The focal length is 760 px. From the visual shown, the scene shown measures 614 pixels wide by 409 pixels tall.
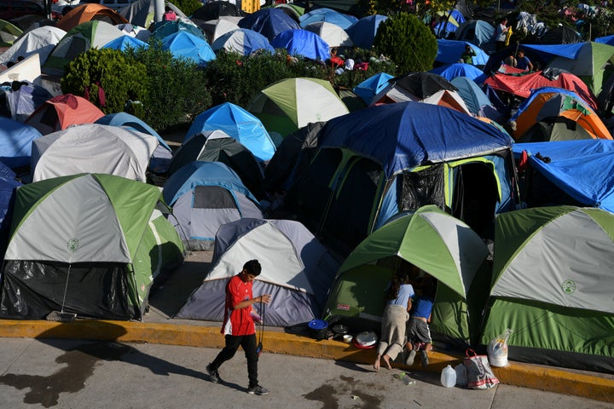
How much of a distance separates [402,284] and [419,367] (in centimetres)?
91

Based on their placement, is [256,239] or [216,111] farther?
[216,111]

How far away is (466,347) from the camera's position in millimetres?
8203

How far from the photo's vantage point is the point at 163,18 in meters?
26.5

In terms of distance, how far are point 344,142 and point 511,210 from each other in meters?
2.72

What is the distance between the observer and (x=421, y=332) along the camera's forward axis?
8227 millimetres

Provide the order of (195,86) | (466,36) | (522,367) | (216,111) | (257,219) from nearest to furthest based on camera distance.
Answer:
(522,367) < (257,219) < (216,111) < (195,86) < (466,36)

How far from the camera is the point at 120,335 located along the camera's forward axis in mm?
8766

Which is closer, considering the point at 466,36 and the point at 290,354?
the point at 290,354

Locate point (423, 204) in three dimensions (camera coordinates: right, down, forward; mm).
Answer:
(1625, 6, 10625)

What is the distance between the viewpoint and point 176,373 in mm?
8070

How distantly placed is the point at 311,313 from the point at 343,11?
30739mm

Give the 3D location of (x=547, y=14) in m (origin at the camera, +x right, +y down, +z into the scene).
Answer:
(9.91, -7.87, 31.42)

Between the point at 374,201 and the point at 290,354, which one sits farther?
the point at 374,201

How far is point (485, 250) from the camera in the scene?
8953 millimetres

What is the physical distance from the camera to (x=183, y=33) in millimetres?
23203

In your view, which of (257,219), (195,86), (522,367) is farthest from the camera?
(195,86)

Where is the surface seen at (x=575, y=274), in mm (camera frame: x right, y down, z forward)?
(2845, 746, 8070)

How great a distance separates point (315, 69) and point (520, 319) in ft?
40.9

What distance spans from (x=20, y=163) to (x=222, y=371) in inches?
305

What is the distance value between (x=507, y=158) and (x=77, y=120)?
8.49m

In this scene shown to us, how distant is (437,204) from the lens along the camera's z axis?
1066 centimetres

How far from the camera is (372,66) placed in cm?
2108
